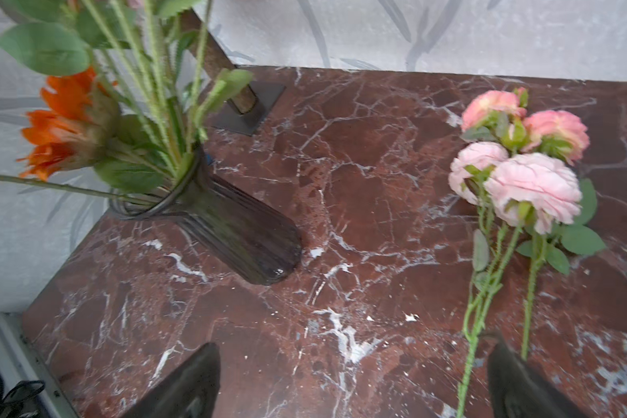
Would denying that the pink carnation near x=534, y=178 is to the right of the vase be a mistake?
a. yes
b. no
a
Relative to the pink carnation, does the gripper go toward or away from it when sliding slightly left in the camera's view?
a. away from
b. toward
a
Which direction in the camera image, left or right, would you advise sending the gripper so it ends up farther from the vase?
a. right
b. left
a
